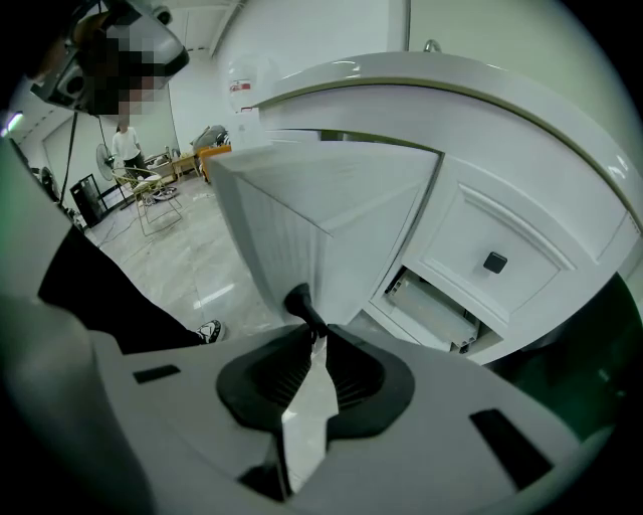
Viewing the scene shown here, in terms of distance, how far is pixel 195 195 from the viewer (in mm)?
1617

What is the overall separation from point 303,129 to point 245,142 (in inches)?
49.01

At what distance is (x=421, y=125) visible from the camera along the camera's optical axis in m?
0.160

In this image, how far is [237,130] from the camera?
1.050m

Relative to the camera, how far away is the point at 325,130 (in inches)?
11.89

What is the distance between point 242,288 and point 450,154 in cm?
88.5

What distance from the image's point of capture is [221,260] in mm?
854

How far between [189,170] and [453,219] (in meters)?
4.281

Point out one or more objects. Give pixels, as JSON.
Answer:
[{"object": "dark knob", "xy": [493, 263]}, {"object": "white cabinet door", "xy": [300, 211]}]

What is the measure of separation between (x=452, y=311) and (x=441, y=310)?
0.089 ft

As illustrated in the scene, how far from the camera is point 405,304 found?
383 millimetres

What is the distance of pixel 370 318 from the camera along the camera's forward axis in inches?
24.12

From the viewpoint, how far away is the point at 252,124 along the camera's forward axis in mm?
1075

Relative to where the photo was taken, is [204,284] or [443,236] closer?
[443,236]

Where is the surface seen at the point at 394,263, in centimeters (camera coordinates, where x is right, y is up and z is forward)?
(16.4, -2.3, 32.4)

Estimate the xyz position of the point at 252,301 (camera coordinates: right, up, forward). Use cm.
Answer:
(-33.5, -23.4, 67.9)

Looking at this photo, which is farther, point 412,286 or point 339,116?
point 412,286

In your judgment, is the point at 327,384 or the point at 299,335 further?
the point at 327,384
